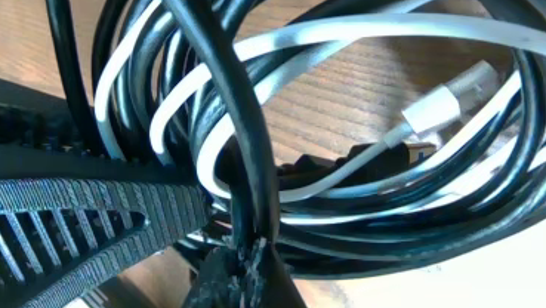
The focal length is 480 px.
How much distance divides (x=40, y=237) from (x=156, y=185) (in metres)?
0.03

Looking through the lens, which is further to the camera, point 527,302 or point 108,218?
point 527,302

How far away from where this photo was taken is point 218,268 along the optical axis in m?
0.08

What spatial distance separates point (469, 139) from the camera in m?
0.13

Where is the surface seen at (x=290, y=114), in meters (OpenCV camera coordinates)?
(0.007, -0.017, 0.209)

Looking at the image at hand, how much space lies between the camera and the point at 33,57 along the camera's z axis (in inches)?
16.30

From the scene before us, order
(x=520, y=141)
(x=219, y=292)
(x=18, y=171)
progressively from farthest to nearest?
(x=520, y=141)
(x=18, y=171)
(x=219, y=292)

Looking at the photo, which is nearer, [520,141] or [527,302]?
[520,141]

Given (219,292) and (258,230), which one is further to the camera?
(258,230)

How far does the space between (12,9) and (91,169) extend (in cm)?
38.4

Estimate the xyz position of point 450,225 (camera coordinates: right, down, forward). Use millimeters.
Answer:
(46, 19, 133)

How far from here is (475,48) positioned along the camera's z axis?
14.3cm

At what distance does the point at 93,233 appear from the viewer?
0.357 ft

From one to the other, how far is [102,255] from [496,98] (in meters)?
0.10

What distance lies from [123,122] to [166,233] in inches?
1.11

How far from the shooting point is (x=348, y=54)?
0.574 ft

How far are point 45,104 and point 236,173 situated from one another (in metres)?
0.05

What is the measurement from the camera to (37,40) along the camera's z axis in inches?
15.30

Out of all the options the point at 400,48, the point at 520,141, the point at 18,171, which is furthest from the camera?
the point at 400,48

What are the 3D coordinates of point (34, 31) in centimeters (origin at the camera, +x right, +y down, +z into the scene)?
(-20.4, -10.4, 38.7)

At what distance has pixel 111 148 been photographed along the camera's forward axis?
0.11 metres

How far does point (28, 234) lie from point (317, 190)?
0.07 meters

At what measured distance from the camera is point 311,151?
21.0 centimetres
